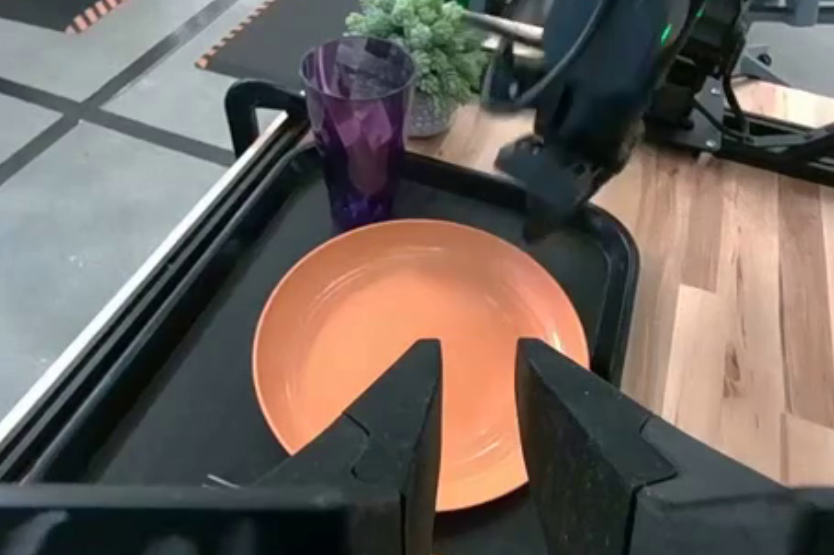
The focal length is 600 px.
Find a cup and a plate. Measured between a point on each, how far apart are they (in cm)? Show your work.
Cup: pixel (359, 72), depth: about 50.5 cm
Plate: pixel (408, 280), depth: about 52.3 cm
Difference across the image: about 18.2 cm
Depth difference = 52.3 - 50.5 = 1.8 cm
Distance = sqrt(difference across the image^2 + depth difference^2) = sqrt(18.2^2 + 1.8^2) = 18.3 cm
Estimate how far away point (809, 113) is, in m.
0.722
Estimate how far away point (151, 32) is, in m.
2.318
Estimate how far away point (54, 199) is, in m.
1.702
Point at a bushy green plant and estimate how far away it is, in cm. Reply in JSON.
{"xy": [408, 13], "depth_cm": 56.5}
